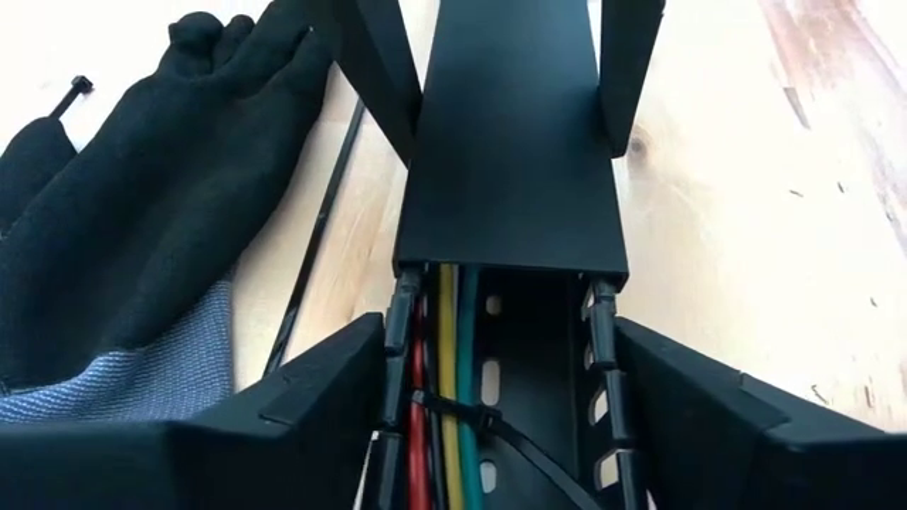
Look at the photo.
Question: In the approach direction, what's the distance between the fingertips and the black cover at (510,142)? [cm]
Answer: About 2.3 cm along the axis.

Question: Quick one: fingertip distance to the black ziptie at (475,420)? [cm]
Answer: About 2.0 cm straight-line.

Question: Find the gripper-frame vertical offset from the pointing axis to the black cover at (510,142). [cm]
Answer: A correction of 4.4 cm up.

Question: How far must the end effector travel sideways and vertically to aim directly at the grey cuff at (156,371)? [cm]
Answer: 9.6 cm to the left and 1.9 cm down in the tool frame.

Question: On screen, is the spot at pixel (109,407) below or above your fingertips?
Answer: In the image, the spot at pixel (109,407) is below the fingertips.

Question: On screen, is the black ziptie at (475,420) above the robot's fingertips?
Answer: No.

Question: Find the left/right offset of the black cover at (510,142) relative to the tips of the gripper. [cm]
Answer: It's 0.3 cm to the right.

